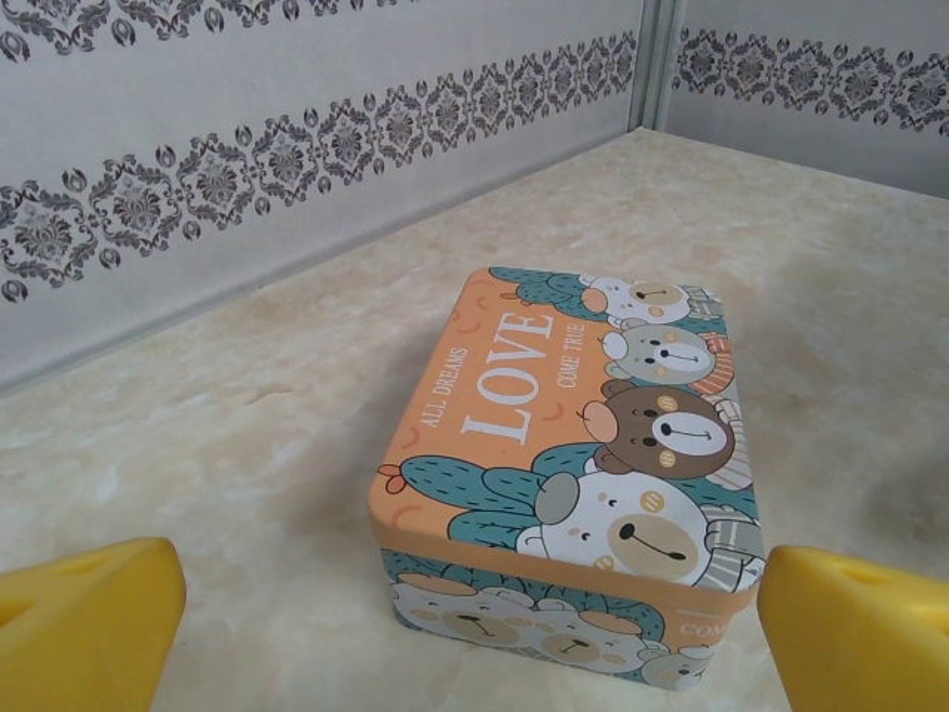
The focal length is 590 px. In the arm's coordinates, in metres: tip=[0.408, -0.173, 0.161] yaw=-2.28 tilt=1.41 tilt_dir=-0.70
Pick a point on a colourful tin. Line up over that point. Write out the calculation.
Colourful tin: pixel (571, 430)
Going straight down, the gripper lands: below the image
Gap right in the image ≈ 0.037 m
Gap up in the image ≈ 0.108 m
Image right, in the arm's axes = (cos(yaw), sin(yaw)) = (cos(-2.28), sin(-2.28)) = (-0.651, -0.759)
Image up, in the arm's axes = (-sin(yaw), cos(yaw)) = (0.759, -0.651)
Move = gap right · image right + gap up · image up = 0.037 · (-0.651, -0.759) + 0.108 · (0.759, -0.651) = (0.058, -0.098) m
Target = tip + move = (0.408, -0.173) + (0.058, -0.098) = (0.466, -0.271) m
Distance to move = √(0.058² + (-0.098)²) = 0.114 m
Lined up already (within 0.02 m)? 0.114 ≥ 0.02, so no
